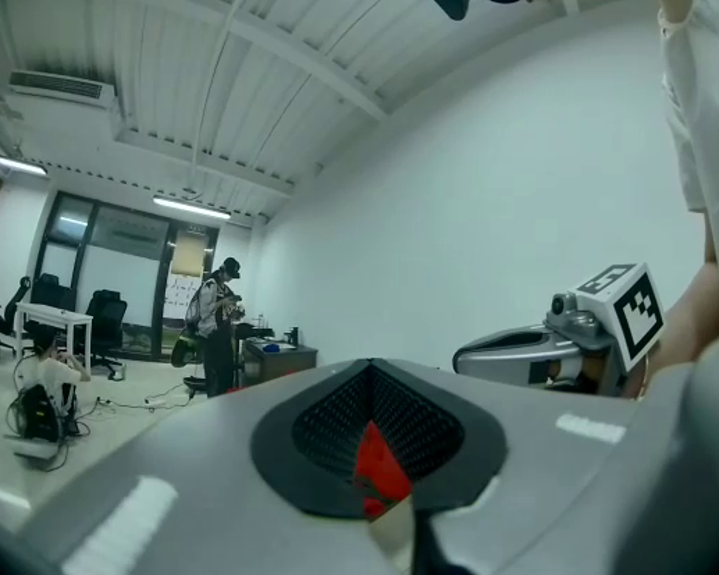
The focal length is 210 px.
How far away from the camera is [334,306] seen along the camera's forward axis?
1783mm

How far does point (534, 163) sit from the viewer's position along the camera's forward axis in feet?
2.353

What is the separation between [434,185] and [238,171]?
252.0 cm

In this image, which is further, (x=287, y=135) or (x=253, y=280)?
(x=253, y=280)

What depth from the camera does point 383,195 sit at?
4.797 ft

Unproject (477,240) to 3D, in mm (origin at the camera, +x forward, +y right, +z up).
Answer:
(954, 598, 228)

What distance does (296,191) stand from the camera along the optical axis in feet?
8.868

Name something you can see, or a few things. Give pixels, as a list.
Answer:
- red backpack [380, 460]

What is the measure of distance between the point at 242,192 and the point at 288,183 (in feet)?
2.914

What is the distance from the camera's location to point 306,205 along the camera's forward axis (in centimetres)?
240.6

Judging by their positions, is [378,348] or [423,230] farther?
[378,348]

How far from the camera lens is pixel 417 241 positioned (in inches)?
48.05

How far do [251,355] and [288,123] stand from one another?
7.888ft

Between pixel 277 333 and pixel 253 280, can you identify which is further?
pixel 253 280

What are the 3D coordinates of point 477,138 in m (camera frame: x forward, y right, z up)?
(0.926, 0.688, 0.841)

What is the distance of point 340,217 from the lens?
1840 mm

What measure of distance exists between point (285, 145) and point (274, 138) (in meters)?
0.158

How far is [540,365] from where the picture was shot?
0.141 meters
